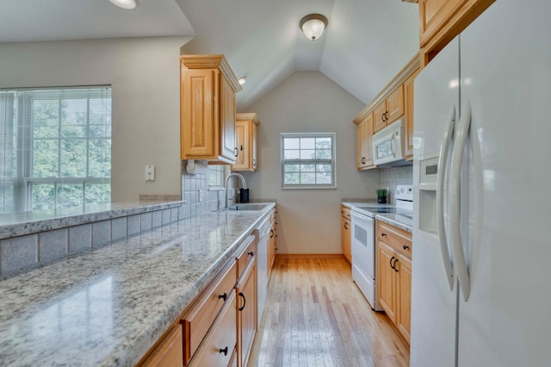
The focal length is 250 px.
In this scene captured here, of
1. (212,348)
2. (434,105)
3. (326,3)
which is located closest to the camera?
(212,348)

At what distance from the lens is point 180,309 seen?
0.58 m

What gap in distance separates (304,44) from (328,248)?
117 inches

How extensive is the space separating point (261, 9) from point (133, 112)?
1.45 metres

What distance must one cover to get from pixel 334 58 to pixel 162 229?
314cm

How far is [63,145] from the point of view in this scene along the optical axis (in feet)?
7.38

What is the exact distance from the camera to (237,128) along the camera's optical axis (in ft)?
12.0

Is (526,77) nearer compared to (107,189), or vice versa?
(526,77)

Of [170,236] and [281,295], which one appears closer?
[170,236]

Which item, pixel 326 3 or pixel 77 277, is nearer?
pixel 77 277

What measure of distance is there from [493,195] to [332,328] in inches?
68.1

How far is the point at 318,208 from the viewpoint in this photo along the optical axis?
13.5ft

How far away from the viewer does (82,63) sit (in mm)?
2045

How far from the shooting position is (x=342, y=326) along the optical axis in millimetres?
2068

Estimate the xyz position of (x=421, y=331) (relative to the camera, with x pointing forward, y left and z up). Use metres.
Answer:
(1.20, -0.69, -0.70)

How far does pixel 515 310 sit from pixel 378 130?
8.71 feet

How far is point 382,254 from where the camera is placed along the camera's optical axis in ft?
7.20

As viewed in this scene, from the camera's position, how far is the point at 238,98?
3598 millimetres

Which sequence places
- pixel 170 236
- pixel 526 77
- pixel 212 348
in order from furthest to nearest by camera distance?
pixel 170 236
pixel 212 348
pixel 526 77

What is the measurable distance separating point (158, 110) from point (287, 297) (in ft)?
6.98

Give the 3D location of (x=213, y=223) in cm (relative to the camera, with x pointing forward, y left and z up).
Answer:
(170, 42, -27)

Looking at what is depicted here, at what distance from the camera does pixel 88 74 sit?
2.05 m

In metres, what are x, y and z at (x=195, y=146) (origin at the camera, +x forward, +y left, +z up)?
(2.01, 0.63, 0.29)
